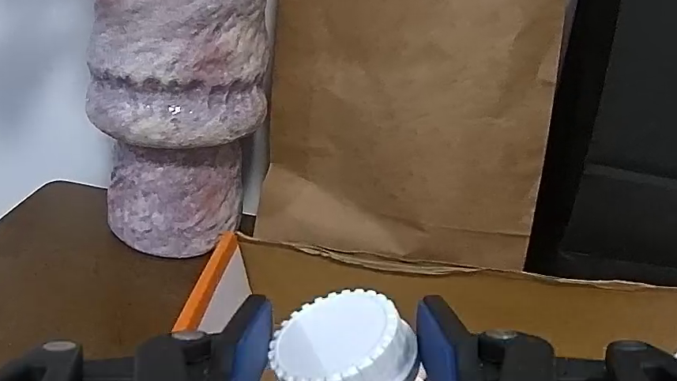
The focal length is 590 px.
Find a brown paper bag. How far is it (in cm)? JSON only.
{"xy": [418, 30], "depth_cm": 40.0}
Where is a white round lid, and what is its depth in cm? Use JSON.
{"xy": [343, 355], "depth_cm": 13.0}
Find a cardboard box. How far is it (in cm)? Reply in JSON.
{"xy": [580, 319], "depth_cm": 34.8}
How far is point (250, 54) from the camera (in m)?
0.395
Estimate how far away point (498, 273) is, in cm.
34.0
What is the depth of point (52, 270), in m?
0.391
